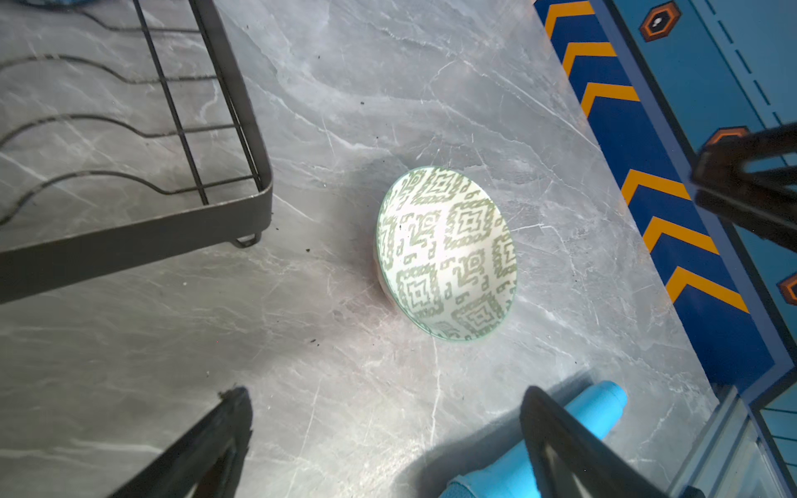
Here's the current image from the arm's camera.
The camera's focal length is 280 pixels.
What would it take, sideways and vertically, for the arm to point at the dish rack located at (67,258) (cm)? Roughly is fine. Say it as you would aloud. Left by thirteen centimetres and up by three centimetres.
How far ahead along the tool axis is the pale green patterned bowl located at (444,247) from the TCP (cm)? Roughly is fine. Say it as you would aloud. Sixteen centimetres.
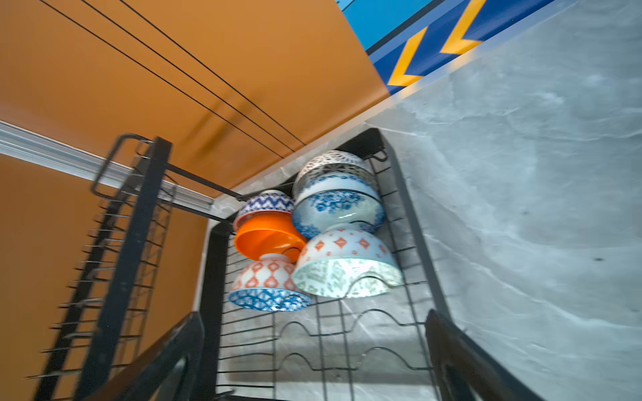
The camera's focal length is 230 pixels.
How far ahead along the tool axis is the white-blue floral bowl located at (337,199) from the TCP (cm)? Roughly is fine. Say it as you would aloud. Twenty-three centimetres.
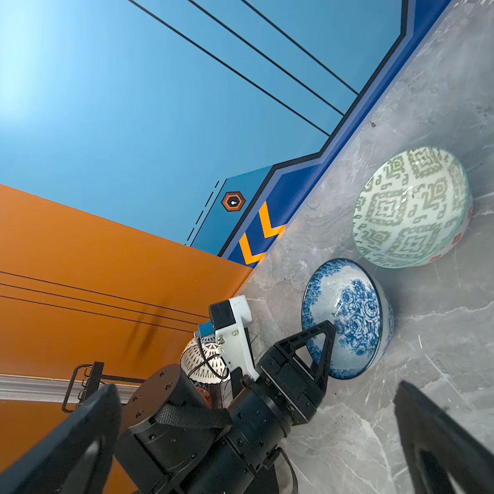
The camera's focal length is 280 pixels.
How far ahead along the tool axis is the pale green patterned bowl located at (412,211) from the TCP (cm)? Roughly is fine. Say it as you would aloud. Twenty-three centimetres.
